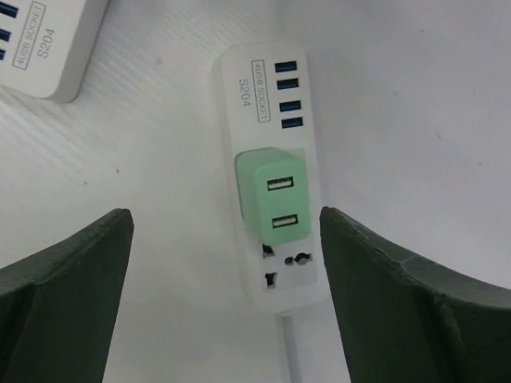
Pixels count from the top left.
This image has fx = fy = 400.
Calling sorted(objects, key=lambda o: o.y) on pixel coordinates with y pointing down, which is first, the green plug or the white power strip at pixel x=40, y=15?
1: the green plug
2: the white power strip

2: the white power strip

If this image were spun half a turn, would the gripper appear right of the white power strip?
1: yes
2: no

2: no

If this photo were rotated a full 360 degrees, would the white power strip end up to the left or right of the green plug?
1: left
2: right

1: left

Cropping away the upper part of the picture bit by bit, which of the green plug or the white power strip is the last to remain?
1: the white power strip
2: the green plug

2: the green plug

